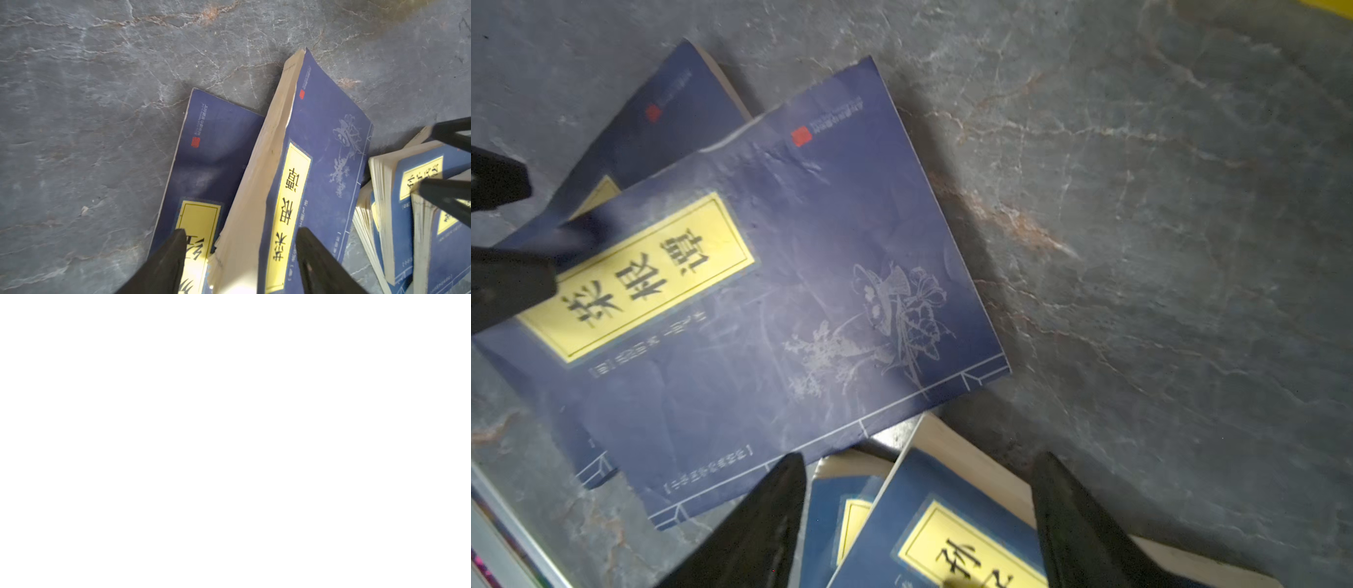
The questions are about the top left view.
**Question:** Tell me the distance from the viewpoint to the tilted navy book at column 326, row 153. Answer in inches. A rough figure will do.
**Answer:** 6

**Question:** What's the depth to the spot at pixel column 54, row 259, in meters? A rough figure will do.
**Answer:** 0.11

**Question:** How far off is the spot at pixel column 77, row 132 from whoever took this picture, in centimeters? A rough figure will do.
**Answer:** 11

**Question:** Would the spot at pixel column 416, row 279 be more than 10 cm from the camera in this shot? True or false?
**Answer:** true

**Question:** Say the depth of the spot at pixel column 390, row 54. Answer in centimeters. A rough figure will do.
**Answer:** 22

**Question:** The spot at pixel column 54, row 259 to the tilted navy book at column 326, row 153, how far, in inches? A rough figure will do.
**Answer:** 9

